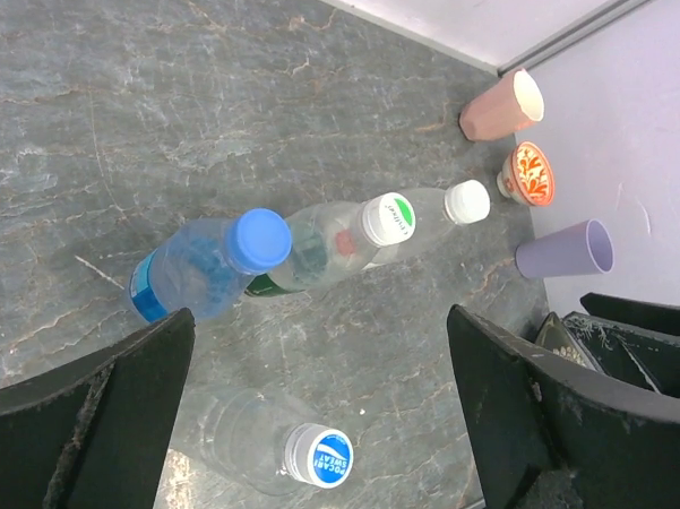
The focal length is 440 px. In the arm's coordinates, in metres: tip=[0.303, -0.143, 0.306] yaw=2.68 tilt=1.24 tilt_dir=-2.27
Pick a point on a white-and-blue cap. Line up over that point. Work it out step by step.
White-and-blue cap: pixel (318, 455)
Spot straight below the gripper: (129, 360)
Offset right in the image ≈ 0.056 m
Offset up in the image ≈ -0.057 m
Image right, in the arm's axes = (cos(yaw), sin(yaw)) = (cos(2.68), sin(2.68)) = (-0.895, 0.445)
Image up, in the arm's axes = (-sin(yaw), cos(yaw)) = (-0.445, -0.895)
Move = offset right * image right + offset up * image up = 0.056 * (-0.895, 0.445) + (-0.057) * (-0.445, -0.895) = (-0.025, 0.076) m
New position = tip + move = (0.303, -0.143) + (-0.025, 0.076) = (0.278, -0.067) m
Distance to move = sqrt((-0.025)^2 + 0.076^2) = 0.080 m
Already lined up (within 0.02 m)? 0.080 >= 0.02, so no
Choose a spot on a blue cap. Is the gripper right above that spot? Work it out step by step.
Blue cap: pixel (259, 239)
Spot straight below the gripper: (129, 360)
Offset right in the image ≈ 0.012 m
Offset up in the image ≈ 0.050 m
Image right, in the arm's axes = (cos(yaw), sin(yaw)) = (cos(2.68), sin(2.68)) = (-0.895, 0.445)
Image up, in the arm's axes = (-sin(yaw), cos(yaw)) = (-0.445, -0.895)
Move = offset right * image right + offset up * image up = 0.012 * (-0.895, 0.445) + 0.050 * (-0.445, -0.895) = (-0.033, -0.039) m
New position = tip + move = (0.303, -0.143) + (-0.033, -0.039) = (0.270, -0.182) m
Distance to move = sqrt((-0.033)^2 + (-0.039)^2) = 0.051 m
Lined up (within 0.02 m)? 0.051 >= 0.02, so no
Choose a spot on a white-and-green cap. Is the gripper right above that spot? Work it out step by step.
White-and-green cap: pixel (388, 220)
Spot straight below the gripper: (129, 360)
Offset right in the image ≈ 0.095 m
Offset up in the image ≈ 0.076 m
Image right, in the arm's axes = (cos(yaw), sin(yaw)) = (cos(2.68), sin(2.68)) = (-0.895, 0.445)
Image up, in the arm's axes = (-sin(yaw), cos(yaw)) = (-0.445, -0.895)
Move = offset right * image right + offset up * image up = 0.095 * (-0.895, 0.445) + 0.076 * (-0.445, -0.895) = (-0.119, -0.026) m
New position = tip + move = (0.303, -0.143) + (-0.119, -0.026) = (0.184, -0.169) m
Distance to move = sqrt((-0.119)^2 + (-0.026)^2) = 0.122 m
Lined up (within 0.02 m)? 0.122 >= 0.02, so no
